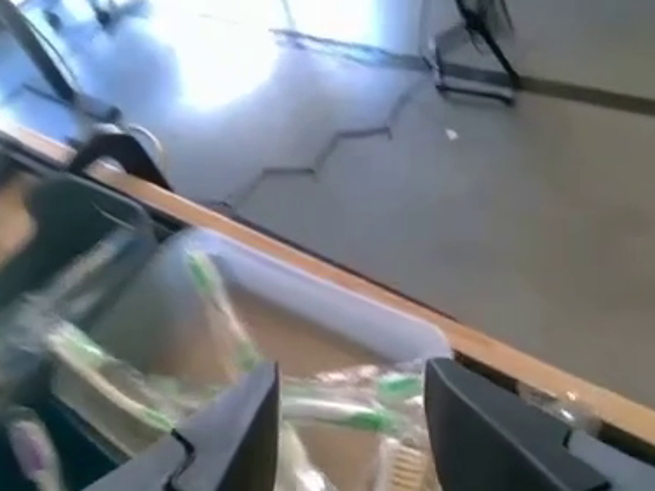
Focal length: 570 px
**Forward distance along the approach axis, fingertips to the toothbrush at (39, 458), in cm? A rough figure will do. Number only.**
13

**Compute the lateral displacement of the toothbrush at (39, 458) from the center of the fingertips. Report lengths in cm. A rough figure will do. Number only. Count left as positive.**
14

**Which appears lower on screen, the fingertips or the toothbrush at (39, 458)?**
the toothbrush at (39, 458)

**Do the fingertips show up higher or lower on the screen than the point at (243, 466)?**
higher

